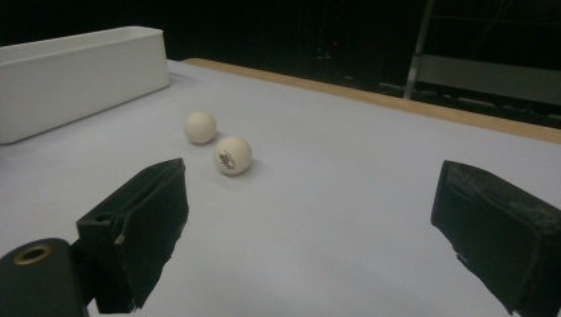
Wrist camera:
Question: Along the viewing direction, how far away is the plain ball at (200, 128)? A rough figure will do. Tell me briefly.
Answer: Somewhere near 34 centimetres.

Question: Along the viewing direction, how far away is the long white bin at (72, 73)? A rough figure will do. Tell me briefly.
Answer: Somewhere near 38 centimetres.

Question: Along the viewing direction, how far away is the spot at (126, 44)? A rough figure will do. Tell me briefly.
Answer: Somewhere near 43 centimetres.

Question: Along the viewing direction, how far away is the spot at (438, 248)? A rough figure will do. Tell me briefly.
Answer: Somewhere near 22 centimetres.

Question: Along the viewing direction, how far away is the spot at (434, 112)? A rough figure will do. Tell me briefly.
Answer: Somewhere near 46 centimetres.

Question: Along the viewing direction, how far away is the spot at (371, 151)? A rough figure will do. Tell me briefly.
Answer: Somewhere near 34 centimetres.

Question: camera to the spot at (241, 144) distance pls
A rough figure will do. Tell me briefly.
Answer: 29 centimetres.

